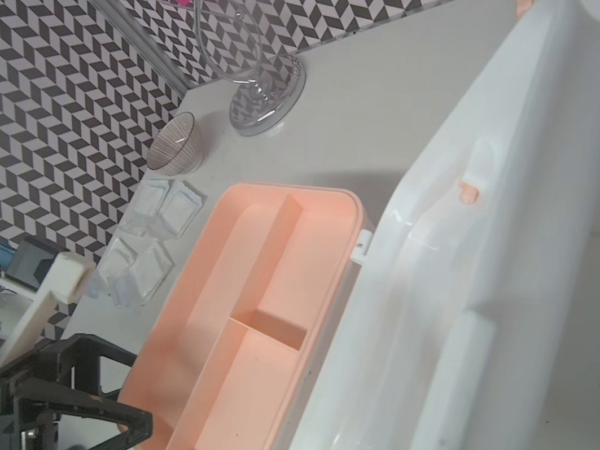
How much more distant than the point at <354, 55> is the point at <104, 244>? (Unit: cm) Roughly 16.5 centimeters
the point at <357, 210> further from lens than the point at <302, 51>
Return a boolean. False
Along the camera's optical axis, how much farther is the point at <290, 276> than the point at <33, 385>? (Unit: cm) Roughly 8.8 centimeters
Can you tell how far the point at <56, 277> is from the camera? (Unit: cm) Roughly 24.7 centimeters
